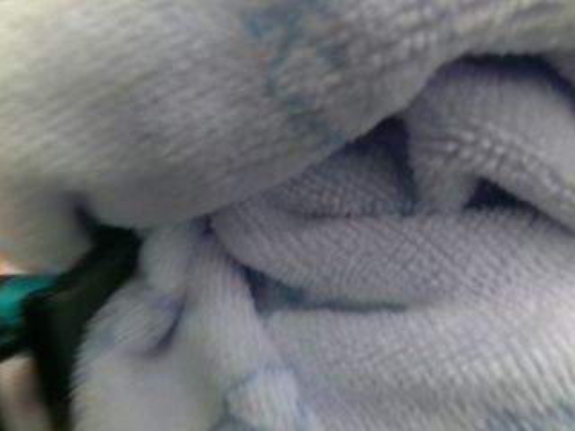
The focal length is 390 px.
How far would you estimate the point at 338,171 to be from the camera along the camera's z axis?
65 millimetres

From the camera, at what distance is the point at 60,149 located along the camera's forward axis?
2.34 inches

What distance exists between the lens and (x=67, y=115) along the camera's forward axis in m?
0.058

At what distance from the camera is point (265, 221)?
0.069 meters

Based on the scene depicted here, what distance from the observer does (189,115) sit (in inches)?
2.21

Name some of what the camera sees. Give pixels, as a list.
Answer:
- towel (417, 270)

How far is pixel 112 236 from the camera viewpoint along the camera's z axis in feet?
0.256

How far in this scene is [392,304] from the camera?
0.210ft

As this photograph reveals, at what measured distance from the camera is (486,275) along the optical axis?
2.40 inches
